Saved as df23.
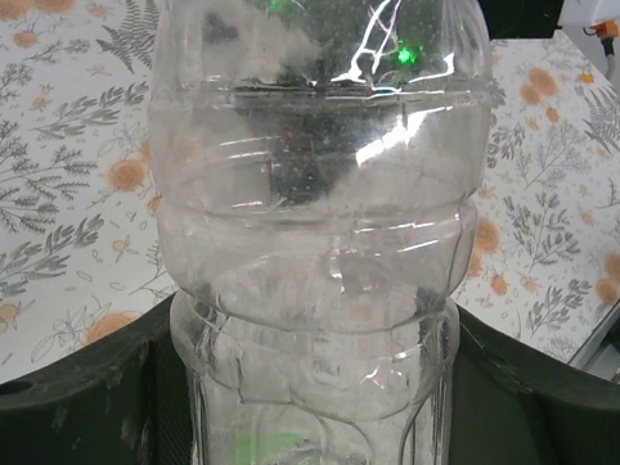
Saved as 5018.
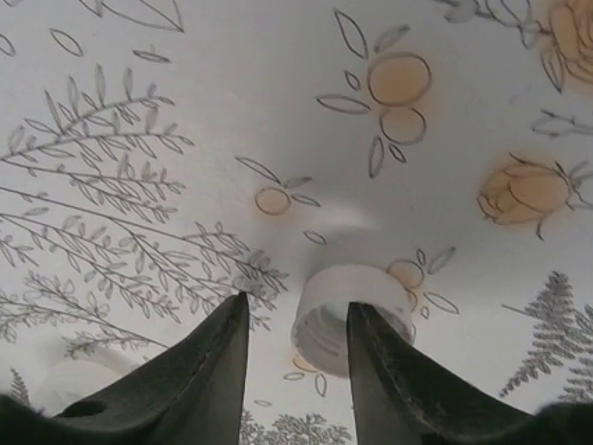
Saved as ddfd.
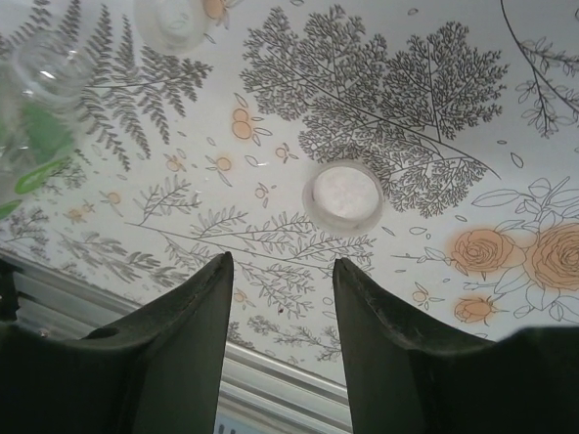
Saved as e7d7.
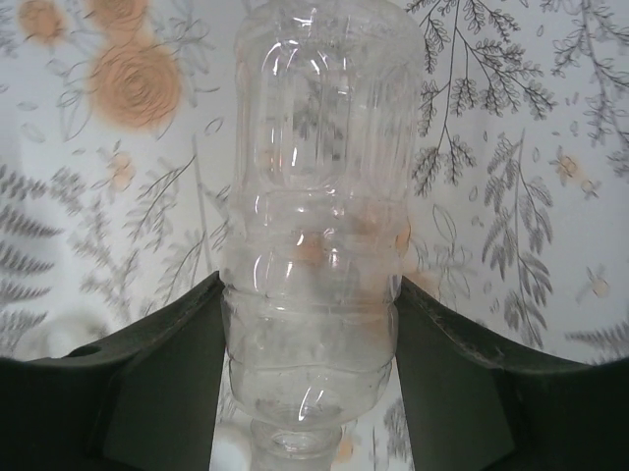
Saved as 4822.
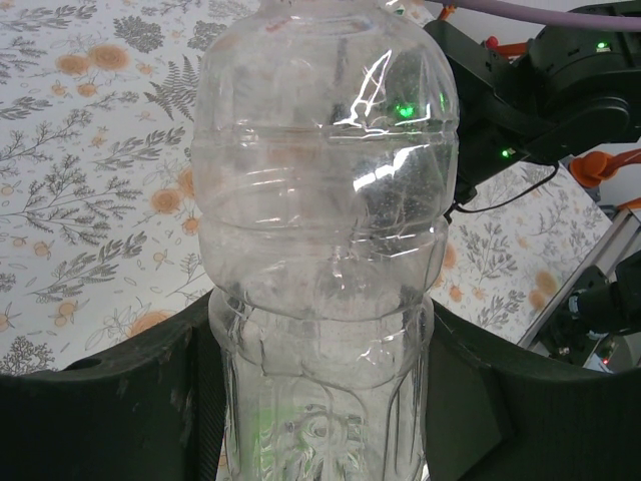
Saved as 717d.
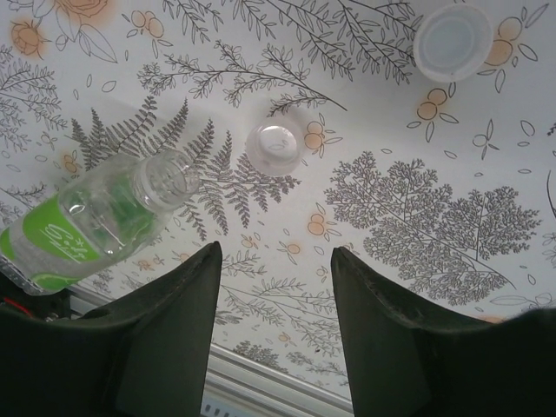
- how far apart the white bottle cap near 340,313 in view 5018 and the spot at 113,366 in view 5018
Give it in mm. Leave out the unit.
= 87
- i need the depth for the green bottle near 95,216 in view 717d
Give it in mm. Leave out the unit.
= 201
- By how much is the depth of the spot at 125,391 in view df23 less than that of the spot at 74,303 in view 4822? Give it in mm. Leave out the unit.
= 262
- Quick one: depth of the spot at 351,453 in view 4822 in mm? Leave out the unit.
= 91
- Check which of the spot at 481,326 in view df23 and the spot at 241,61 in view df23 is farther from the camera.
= spot at 481,326 in view df23
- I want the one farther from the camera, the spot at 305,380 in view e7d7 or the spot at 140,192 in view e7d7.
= spot at 140,192 in view e7d7
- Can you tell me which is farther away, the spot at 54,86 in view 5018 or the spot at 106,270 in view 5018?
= spot at 106,270 in view 5018
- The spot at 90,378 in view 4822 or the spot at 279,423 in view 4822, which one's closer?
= spot at 90,378 in view 4822
